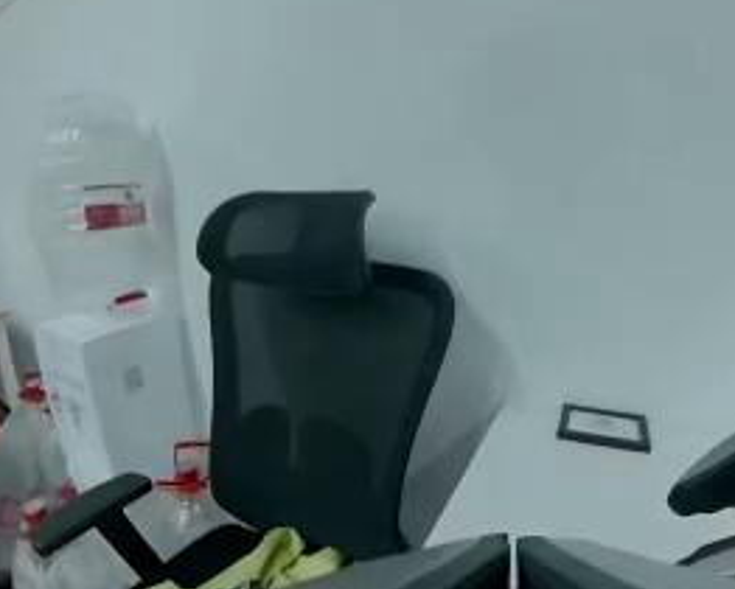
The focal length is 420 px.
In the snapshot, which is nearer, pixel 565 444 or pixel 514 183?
pixel 565 444

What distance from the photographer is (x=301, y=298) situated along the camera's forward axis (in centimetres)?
80.9

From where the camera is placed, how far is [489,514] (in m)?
0.460

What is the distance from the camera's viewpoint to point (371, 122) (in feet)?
2.648

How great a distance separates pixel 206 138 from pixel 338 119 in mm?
394

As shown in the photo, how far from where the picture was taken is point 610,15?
550mm

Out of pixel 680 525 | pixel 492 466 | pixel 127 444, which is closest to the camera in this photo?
pixel 680 525

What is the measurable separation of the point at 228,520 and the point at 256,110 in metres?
0.942

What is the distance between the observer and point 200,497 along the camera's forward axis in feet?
3.306

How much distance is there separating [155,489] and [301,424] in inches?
20.04

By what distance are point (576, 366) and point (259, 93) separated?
0.883m

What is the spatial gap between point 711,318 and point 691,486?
530mm

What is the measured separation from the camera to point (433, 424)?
839 mm

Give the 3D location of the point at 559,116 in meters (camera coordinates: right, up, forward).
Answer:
(0.299, 0.304, 0.622)

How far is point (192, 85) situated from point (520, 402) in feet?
3.557

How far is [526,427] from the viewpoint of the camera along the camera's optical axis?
2.113 feet

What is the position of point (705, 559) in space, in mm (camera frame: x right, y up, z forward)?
(142, -122, 127)

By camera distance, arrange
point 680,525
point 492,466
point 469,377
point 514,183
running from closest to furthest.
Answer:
1. point 680,525
2. point 492,466
3. point 514,183
4. point 469,377

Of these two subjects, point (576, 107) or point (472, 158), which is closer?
point (576, 107)

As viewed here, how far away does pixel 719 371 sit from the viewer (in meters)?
0.533

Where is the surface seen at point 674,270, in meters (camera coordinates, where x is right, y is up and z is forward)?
(0.484, 0.046, 0.557)

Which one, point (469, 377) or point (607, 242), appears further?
point (469, 377)

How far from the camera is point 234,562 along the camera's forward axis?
2.648 feet
